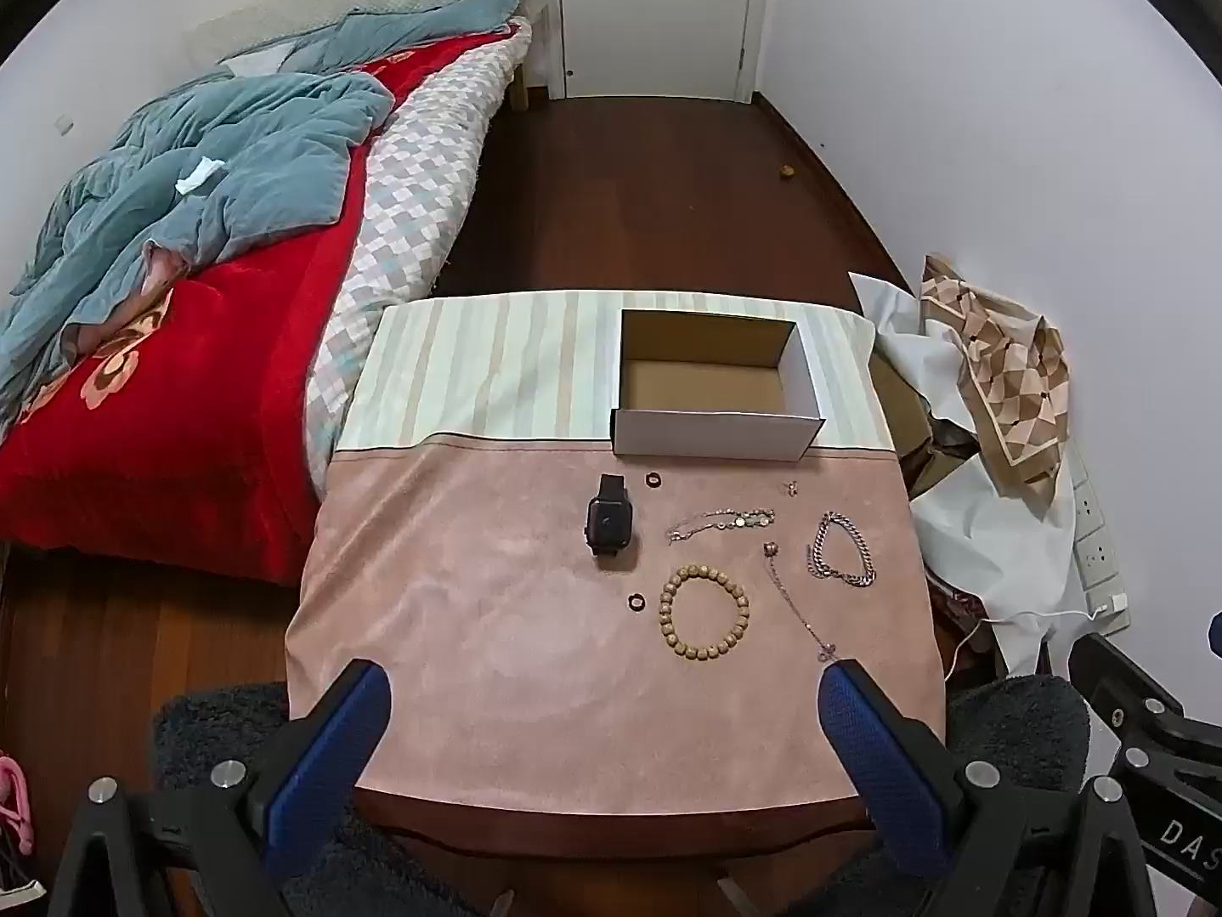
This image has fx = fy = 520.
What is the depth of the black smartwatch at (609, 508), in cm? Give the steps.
True span: about 6.6 cm
Endpoints: (609, 475), (609, 555)
Apparent span = 555 - 475 = 80 px
Depth = focal length * true span / apparent span = 520 * 6.6 / 80 = 42.9 cm
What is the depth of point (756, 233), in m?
1.329
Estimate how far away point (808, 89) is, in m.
1.347
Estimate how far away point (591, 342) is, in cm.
53.6
